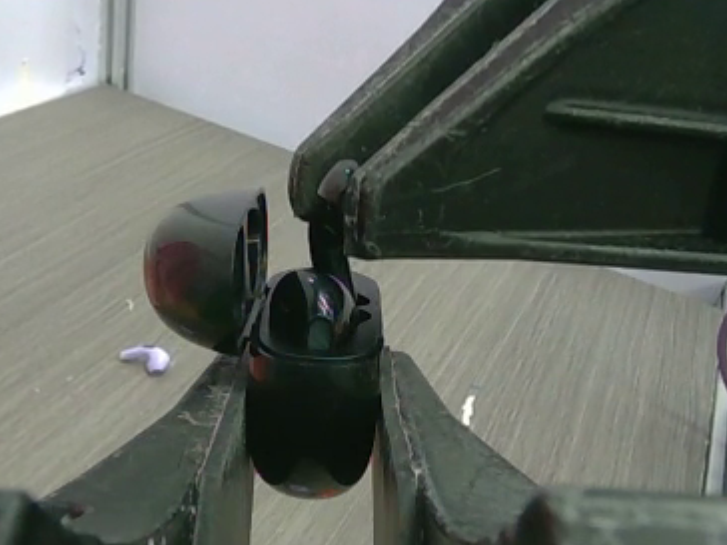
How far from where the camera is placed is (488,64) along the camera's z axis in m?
0.121

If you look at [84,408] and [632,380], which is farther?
[632,380]

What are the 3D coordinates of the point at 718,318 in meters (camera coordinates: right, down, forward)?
(0.307, 0.040, 0.696)

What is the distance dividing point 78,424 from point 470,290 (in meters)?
0.340

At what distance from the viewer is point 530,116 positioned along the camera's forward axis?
12.0 cm

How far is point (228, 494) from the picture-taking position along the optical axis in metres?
0.100

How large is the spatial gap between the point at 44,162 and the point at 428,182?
2.198 ft

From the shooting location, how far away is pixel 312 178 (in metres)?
0.131

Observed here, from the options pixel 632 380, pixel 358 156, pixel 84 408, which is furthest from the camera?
pixel 632 380

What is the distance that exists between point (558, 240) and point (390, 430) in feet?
0.153

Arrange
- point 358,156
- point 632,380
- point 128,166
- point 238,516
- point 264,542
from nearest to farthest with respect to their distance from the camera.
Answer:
point 238,516 → point 358,156 → point 264,542 → point 632,380 → point 128,166

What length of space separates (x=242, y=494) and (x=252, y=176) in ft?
2.179

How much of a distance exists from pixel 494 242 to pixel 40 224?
0.566 meters

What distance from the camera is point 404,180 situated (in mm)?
115

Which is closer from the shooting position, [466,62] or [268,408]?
[268,408]

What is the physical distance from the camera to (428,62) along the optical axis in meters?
0.136

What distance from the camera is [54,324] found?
1.688 ft

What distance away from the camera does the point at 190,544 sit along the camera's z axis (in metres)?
0.071

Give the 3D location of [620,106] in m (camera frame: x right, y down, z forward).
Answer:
(0.040, -0.026, 0.126)

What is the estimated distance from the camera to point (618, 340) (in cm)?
63.7

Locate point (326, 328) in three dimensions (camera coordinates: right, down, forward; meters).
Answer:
(-0.005, 0.008, 0.113)

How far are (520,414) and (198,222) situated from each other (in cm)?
44.8
